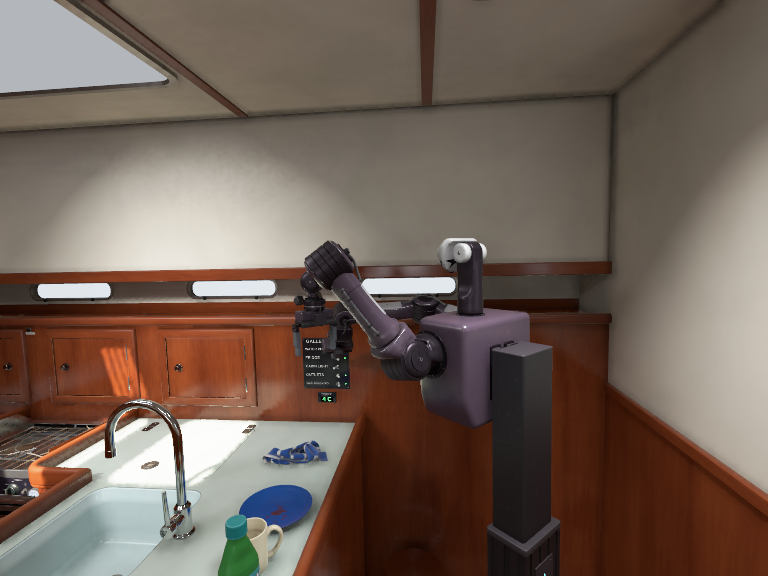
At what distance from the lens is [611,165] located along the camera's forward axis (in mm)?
1520

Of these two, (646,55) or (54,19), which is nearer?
(54,19)

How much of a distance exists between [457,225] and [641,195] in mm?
624

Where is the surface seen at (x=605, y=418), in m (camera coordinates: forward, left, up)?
(1.584, -0.884, -0.521)

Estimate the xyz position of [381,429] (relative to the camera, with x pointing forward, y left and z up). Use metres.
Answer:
(1.690, 0.011, -0.603)

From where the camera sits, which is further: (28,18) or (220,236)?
(220,236)

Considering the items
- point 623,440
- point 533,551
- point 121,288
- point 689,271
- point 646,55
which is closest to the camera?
point 533,551

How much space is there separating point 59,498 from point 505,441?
1.303 metres

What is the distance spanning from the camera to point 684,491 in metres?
1.102

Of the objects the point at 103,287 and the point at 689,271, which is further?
the point at 103,287

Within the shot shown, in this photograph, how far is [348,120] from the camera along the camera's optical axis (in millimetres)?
1593

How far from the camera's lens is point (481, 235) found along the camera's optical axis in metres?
1.578

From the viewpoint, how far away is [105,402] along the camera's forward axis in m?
1.798

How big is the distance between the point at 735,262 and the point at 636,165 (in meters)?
0.553

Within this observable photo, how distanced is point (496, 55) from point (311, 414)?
1.499 m

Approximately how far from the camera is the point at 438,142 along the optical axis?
1.565 m

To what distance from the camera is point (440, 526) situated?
66.93 inches

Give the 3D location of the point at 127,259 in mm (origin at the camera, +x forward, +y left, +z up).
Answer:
(1743, 1126, 125)

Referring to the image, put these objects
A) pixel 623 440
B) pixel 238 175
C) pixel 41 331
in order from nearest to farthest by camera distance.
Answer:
pixel 623 440, pixel 238 175, pixel 41 331

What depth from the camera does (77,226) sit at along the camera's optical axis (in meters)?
1.754

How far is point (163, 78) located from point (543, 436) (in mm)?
1550

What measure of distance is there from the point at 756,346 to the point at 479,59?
1.033 metres

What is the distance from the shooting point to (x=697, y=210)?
3.428ft
